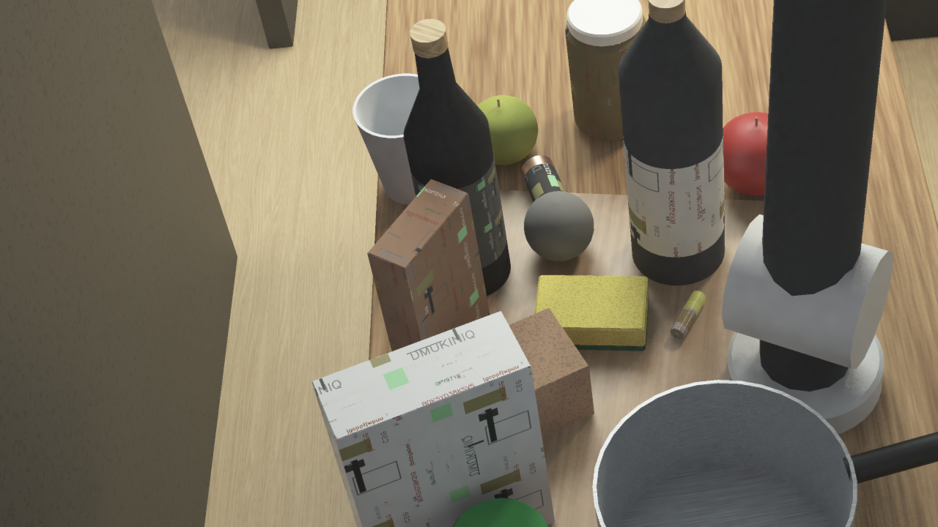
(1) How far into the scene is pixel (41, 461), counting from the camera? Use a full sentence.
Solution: The z-distance from the camera to pixel (41, 461) is 1.6 m.
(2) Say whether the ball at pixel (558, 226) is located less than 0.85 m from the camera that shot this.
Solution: no
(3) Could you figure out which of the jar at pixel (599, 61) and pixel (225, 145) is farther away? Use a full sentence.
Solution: Of the jar at pixel (599, 61) and pixel (225, 145), the camera is farther from pixel (225, 145).
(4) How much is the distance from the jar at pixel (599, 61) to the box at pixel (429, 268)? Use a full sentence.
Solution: Between the jar at pixel (599, 61) and the box at pixel (429, 268), the distance is 0.3 m.
